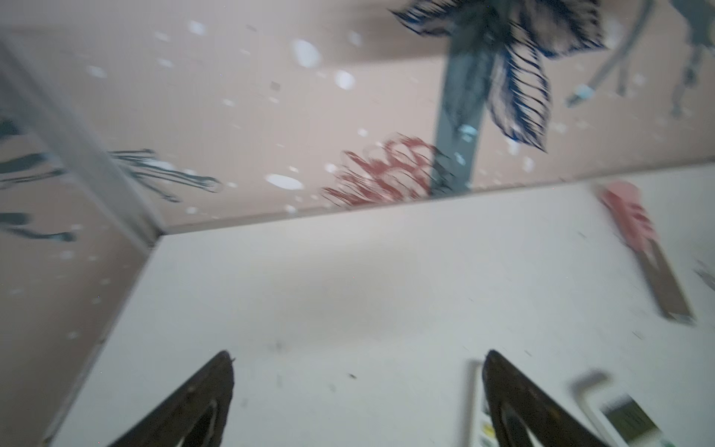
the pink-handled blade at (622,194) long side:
12.1 cm
